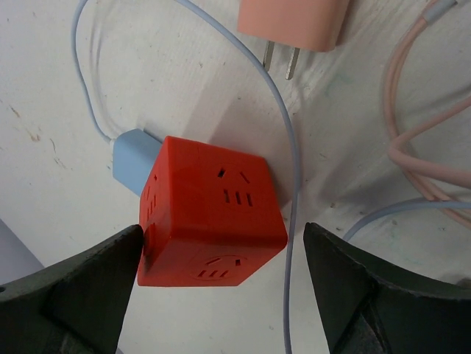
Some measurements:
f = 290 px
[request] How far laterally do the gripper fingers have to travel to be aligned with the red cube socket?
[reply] Left 0.4 centimetres
